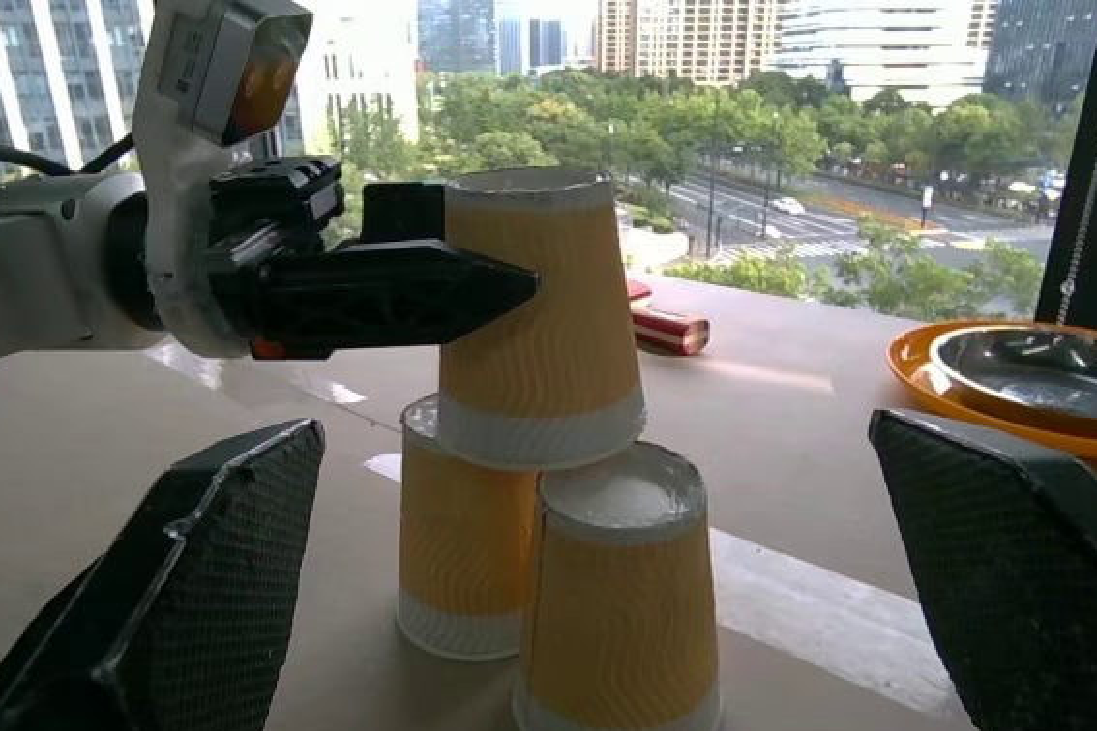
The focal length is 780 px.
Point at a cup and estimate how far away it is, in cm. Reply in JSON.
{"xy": [618, 702], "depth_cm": 23.9}
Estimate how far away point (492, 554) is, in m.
0.286
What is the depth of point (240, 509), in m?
0.077
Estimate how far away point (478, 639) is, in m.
0.293
